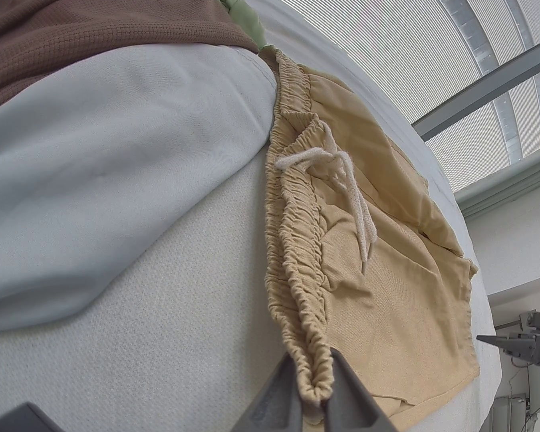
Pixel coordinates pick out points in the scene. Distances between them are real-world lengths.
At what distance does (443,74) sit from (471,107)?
0.28 metres

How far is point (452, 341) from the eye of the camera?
0.19 metres

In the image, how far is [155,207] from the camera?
8.8cm

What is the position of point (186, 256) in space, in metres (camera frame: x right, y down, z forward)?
(-0.041, 0.019, 0.097)

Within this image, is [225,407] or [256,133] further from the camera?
[256,133]

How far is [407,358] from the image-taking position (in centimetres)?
13.6

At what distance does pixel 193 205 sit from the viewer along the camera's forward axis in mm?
107

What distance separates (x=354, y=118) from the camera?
0.570ft

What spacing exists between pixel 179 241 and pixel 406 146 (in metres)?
0.64

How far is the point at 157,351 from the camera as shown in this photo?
0.07 meters

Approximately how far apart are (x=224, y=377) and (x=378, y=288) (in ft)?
0.44

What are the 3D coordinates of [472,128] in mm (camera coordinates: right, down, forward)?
(1327, -660, 952)

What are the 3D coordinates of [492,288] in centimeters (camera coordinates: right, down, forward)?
(185.1, 56.5, 104.5)

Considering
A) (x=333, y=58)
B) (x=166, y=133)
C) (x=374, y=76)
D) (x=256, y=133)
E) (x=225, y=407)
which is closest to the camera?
(x=225, y=407)

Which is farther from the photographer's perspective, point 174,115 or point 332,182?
point 332,182

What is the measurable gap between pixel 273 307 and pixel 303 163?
9.5 cm

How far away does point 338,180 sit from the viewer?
151 mm

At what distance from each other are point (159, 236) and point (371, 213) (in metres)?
0.16

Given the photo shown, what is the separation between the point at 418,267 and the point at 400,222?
0.183ft

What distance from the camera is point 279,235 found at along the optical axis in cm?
10.2

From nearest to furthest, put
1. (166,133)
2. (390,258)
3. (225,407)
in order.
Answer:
(225,407), (166,133), (390,258)

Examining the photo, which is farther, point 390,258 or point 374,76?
point 374,76

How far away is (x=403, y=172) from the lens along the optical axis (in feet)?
0.61
